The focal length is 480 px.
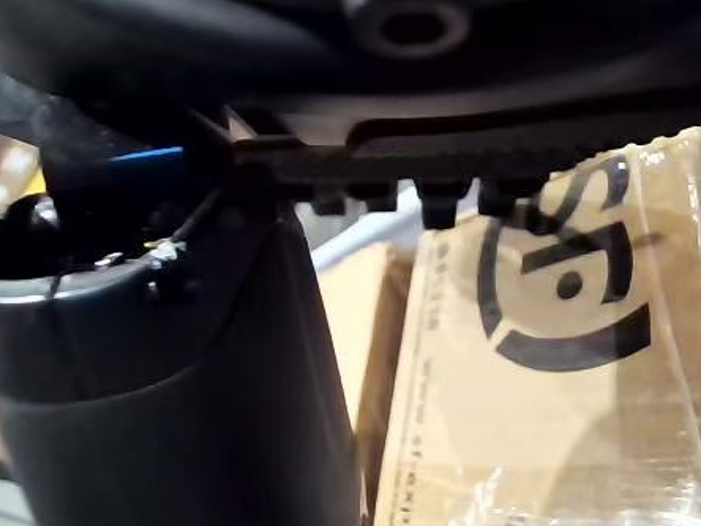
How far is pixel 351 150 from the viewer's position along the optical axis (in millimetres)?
68

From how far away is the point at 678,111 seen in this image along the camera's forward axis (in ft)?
0.200

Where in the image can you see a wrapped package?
(569, 394)

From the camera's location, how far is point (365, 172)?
0.072 metres

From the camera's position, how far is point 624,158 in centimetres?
15.3

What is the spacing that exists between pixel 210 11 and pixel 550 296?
0.144 metres

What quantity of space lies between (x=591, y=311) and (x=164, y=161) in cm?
13.6

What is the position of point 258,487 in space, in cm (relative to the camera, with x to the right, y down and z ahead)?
(-1.2, 2.9, 6.3)

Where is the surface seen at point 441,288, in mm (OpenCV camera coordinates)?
(40, 11, 209)

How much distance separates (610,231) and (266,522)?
135 mm

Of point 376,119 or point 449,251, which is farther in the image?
point 449,251

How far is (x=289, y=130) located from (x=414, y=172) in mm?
20

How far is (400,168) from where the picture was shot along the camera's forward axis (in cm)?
7.1

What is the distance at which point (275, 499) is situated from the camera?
0.216 feet

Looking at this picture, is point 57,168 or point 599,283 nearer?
point 57,168

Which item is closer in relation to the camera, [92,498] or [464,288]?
[92,498]

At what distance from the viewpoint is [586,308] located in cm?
15.1

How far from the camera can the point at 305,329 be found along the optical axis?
70 millimetres
